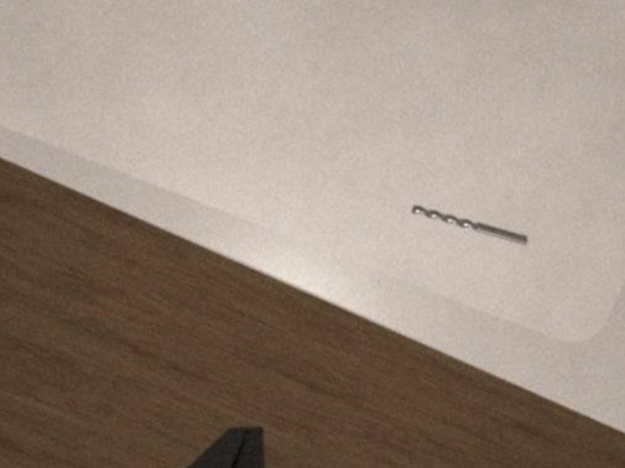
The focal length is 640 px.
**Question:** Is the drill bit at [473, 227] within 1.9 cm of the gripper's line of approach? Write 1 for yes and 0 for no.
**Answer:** 0

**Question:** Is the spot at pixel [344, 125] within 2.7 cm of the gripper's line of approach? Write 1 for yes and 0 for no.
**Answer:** 0

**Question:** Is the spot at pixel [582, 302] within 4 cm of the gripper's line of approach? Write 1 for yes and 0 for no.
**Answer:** 0

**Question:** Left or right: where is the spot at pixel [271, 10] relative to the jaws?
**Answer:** Left.

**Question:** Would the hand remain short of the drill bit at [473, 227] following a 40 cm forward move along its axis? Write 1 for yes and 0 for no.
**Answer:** 0

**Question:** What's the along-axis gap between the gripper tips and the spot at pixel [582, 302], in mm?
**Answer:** 195 mm.

